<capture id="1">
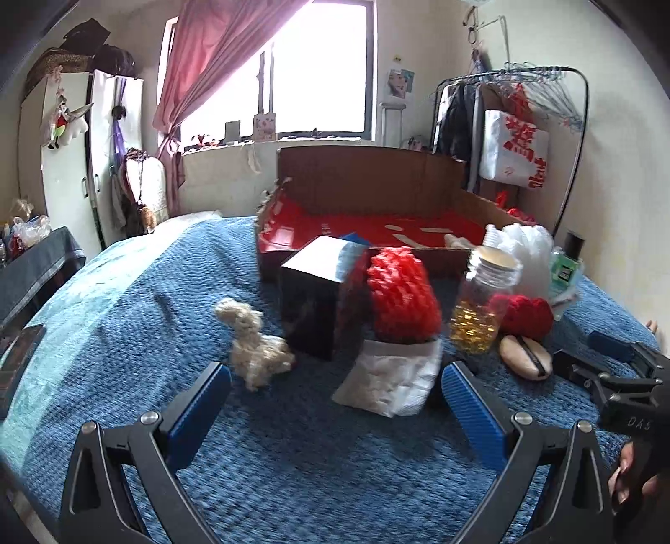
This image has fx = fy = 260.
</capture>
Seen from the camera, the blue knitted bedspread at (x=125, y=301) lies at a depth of 23.0 cm.
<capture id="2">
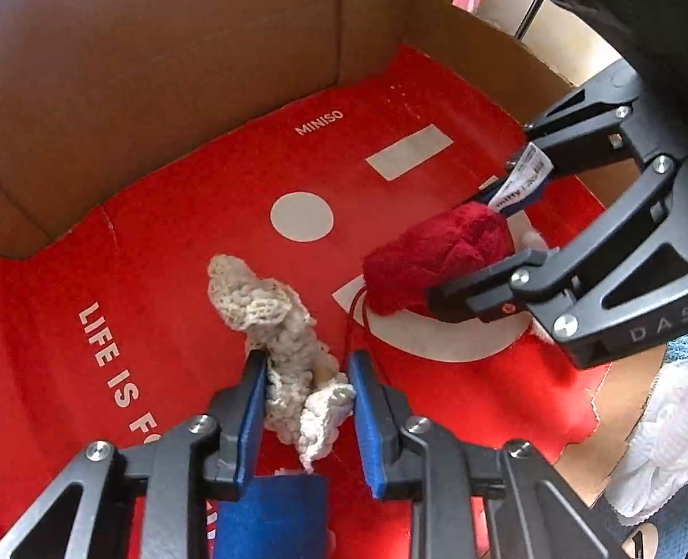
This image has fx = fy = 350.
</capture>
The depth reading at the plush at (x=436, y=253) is 13.5 cm.
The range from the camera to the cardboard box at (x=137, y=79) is 11.7 cm.
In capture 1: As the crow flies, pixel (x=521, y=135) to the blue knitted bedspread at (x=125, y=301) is 133.5 cm.
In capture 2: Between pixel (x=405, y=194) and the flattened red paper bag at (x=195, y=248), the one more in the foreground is the flattened red paper bag at (x=195, y=248).
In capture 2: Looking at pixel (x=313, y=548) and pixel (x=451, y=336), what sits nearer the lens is pixel (x=313, y=548).
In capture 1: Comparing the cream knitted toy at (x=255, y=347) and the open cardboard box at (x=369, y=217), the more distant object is the open cardboard box.
